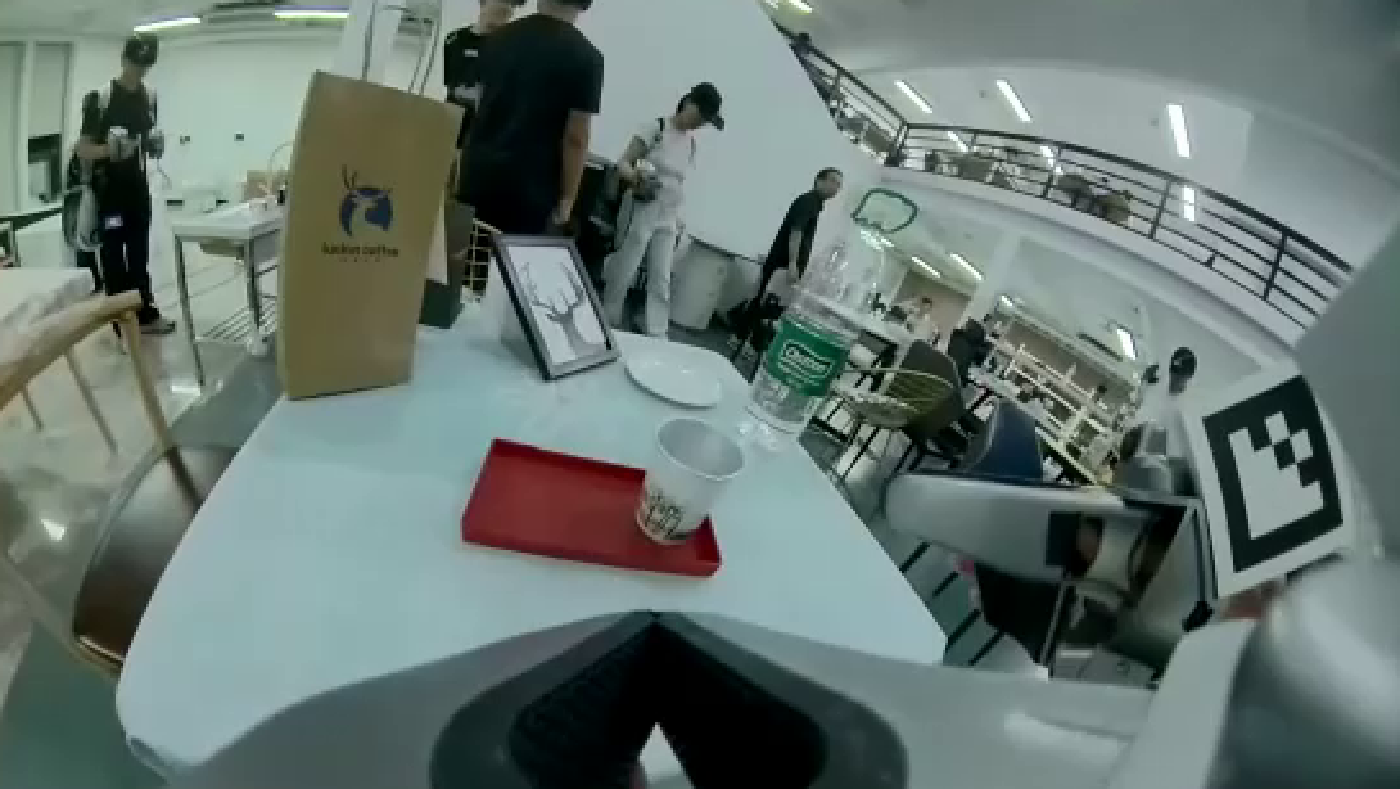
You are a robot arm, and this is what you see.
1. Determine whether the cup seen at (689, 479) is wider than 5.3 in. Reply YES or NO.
NO
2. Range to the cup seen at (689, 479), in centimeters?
26.2 cm
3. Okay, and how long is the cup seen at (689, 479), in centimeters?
9.9 cm
